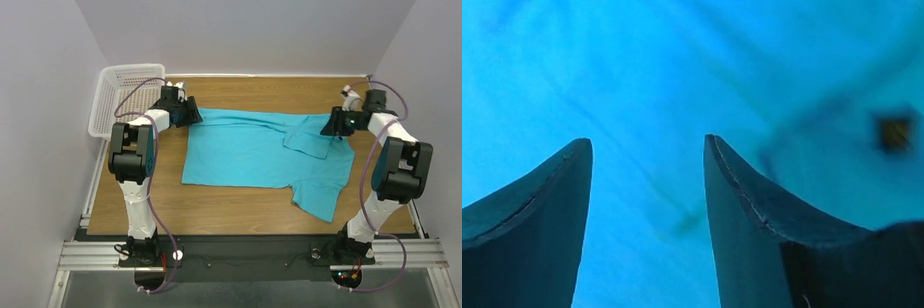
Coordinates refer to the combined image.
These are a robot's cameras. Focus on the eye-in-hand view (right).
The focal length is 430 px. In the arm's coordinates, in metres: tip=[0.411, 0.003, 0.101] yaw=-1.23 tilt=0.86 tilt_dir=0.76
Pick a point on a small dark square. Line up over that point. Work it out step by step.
Small dark square: at (895, 131)
Going straight down, the gripper lands at: (710, 116)
Gap right in the picture ~ 0.079 m
Gap up in the picture ~ -0.002 m
Picture right, in the arm's axes = (cos(yaw), sin(yaw)) = (cos(-1.23), sin(-1.23)) = (0.334, -0.942)
Picture up, in the arm's axes = (-sin(yaw), cos(yaw)) = (0.942, 0.334)
Move = gap right * picture right + gap up * picture up = 0.079 * (0.334, -0.942) + (-0.002) * (0.942, 0.334) = (0.025, -0.075) m
Goal = tip + move = (0.411, 0.003) + (0.025, -0.075) = (0.436, -0.072) m
Distance to move = sqrt(0.025**2 + (-0.075)**2) = 0.079 m
Already lined up (within 0.02 m)? 0.079 >= 0.02, so no
